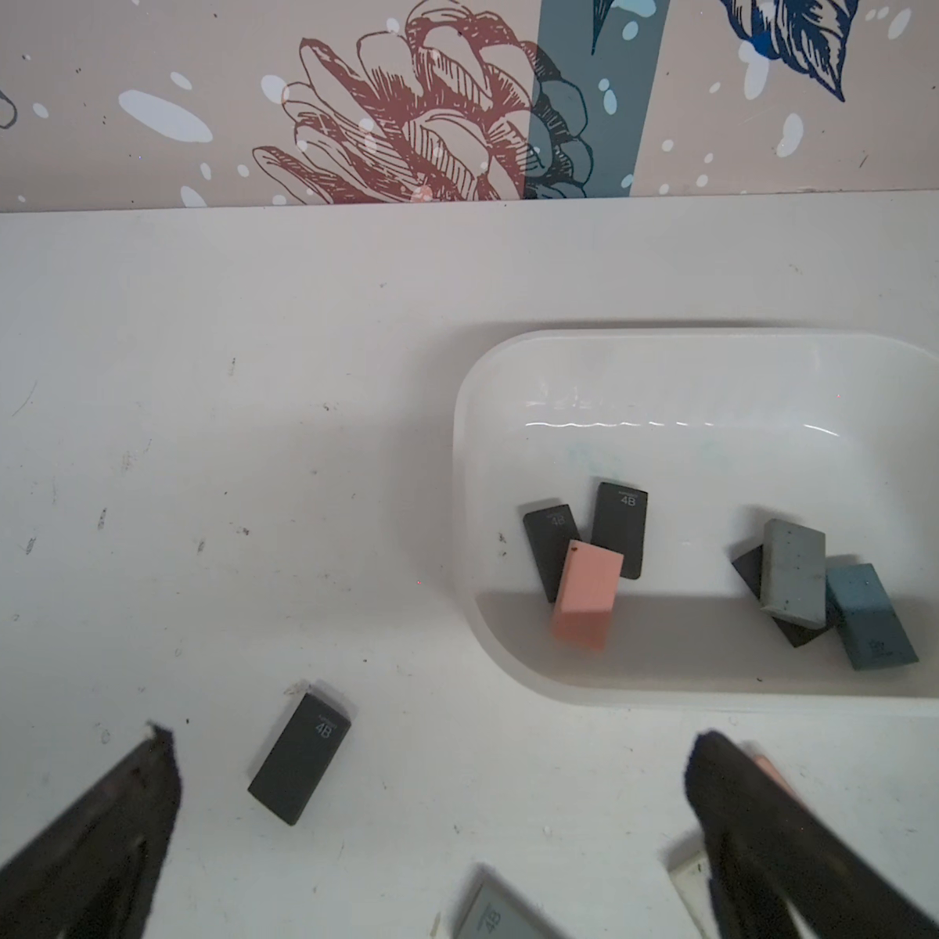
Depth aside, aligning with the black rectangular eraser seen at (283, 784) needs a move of 6.2 cm left and 13.6 cm down.
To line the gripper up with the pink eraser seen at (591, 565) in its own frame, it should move 8.0 cm right and 6.8 cm down.
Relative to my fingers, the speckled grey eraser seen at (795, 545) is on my right.
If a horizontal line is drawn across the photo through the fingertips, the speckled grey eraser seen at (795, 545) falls above it.
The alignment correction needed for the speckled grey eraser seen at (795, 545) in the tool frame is 18.0 cm right and 6.3 cm down.
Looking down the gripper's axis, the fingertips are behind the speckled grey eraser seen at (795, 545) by 14.8 cm.
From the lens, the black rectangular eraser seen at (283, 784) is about 23.2 cm away.
